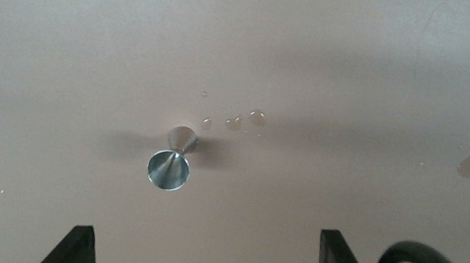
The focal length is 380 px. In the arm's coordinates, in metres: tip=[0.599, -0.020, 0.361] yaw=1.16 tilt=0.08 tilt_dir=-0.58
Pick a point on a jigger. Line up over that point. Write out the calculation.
Jigger: pixel (167, 168)
Spot straight below the gripper: (227, 102)
Error right in the picture: about -0.068 m
Error up in the picture: about -0.057 m
Picture right, in the arm's axes = (cos(yaw), sin(yaw)) = (cos(1.16), sin(1.16)) = (0.399, 0.917)
Picture up, in the arm's axes = (-sin(yaw), cos(yaw)) = (-0.917, 0.399)
Move = error right * picture right + error up * picture up = -0.068 * (0.399, 0.917) + (-0.057) * (-0.917, 0.399) = (0.025, -0.085) m
Target = tip + move = (0.599, -0.020) + (0.025, -0.085) = (0.624, -0.105) m
Distance to move = sqrt(0.025^2 + (-0.085)^2) = 0.089 m
Already lined up (within 0.02 m)? 0.089 >= 0.02, so no
